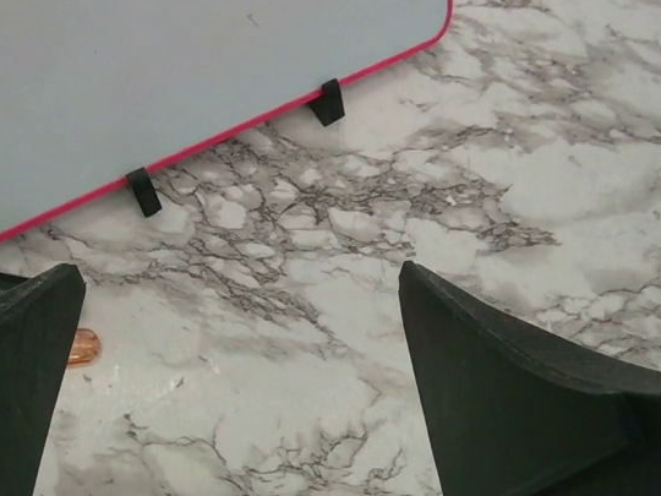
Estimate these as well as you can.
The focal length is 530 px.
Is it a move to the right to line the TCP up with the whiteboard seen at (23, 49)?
No
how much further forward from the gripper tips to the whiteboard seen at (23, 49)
I'd say 16.5 centimetres.
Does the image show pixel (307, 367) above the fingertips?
No.
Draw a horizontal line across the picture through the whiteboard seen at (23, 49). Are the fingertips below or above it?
In the picture, the fingertips are below the whiteboard seen at (23, 49).
